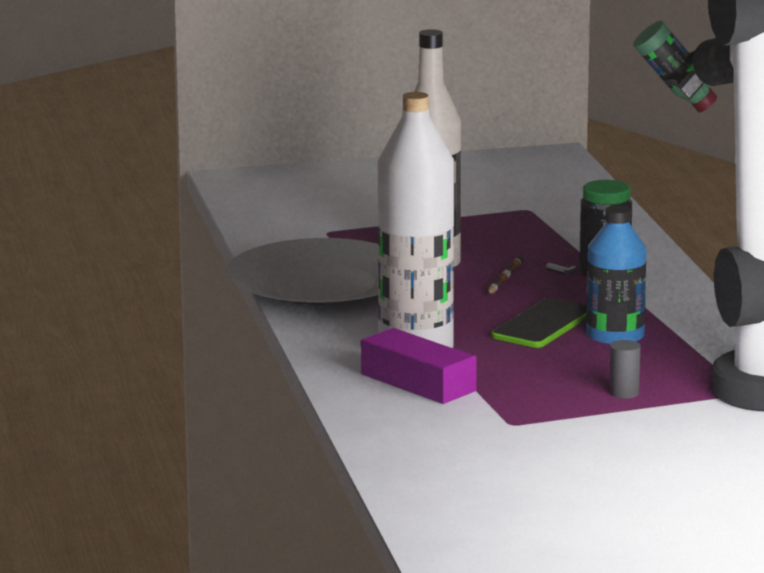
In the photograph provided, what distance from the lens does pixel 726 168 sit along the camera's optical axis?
6718 mm

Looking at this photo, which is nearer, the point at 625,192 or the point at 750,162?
the point at 750,162

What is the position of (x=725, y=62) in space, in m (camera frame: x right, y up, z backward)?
(0.395, 0.258, -3.434)

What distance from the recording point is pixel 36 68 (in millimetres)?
7427

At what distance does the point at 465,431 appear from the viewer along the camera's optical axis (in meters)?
3.29

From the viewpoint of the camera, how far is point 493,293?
3697 mm

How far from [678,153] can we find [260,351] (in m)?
2.71

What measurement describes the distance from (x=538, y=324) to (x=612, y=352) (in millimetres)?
222

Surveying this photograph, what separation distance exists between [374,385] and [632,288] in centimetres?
33.8

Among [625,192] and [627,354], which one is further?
[625,192]

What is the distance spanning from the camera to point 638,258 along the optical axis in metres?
3.51

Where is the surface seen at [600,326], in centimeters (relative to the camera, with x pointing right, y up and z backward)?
(25.9, -4.8, -353.5)

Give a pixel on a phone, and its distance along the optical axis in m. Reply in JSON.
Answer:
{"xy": [541, 323], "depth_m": 3.577}

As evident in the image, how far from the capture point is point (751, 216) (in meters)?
3.30

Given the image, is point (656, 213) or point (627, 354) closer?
point (627, 354)

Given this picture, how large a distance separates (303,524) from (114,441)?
953 millimetres

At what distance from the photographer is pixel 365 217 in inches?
156.43

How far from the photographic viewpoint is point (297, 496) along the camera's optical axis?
4.37 metres
